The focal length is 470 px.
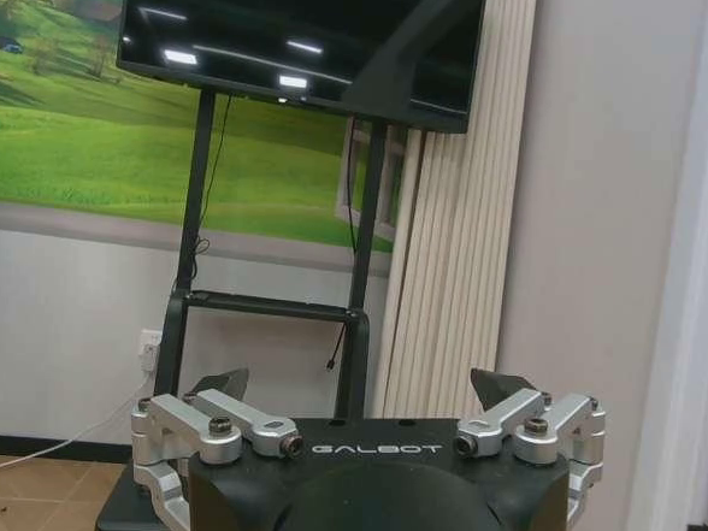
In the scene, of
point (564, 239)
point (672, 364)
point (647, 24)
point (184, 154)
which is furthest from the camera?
point (184, 154)

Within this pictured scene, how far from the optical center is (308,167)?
1.538 meters

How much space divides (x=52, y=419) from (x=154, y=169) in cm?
86.4

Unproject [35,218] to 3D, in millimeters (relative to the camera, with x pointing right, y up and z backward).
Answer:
(-981, 145, -1409)

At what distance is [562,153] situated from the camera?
135.7 cm

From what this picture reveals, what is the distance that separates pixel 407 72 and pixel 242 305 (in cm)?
79.4

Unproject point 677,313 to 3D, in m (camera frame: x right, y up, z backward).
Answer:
(0.615, -0.092, -0.912)

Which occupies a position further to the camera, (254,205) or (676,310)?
(254,205)

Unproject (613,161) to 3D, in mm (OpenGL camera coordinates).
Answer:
(625, 250, -1154)

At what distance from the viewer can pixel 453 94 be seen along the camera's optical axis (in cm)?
137.3

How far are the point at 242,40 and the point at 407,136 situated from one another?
60.7 centimetres

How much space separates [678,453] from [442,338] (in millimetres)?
698

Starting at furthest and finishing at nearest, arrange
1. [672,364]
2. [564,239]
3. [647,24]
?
1. [564,239]
2. [647,24]
3. [672,364]

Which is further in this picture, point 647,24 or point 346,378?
point 346,378

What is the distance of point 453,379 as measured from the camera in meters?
1.511

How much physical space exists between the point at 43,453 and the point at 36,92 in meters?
1.123

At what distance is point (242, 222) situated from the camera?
59.60 inches

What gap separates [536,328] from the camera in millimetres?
1379

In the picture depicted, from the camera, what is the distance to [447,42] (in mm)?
1356

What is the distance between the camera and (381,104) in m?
1.332

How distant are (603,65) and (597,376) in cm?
79.0

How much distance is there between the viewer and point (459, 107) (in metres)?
1.380

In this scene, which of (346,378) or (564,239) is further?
(346,378)
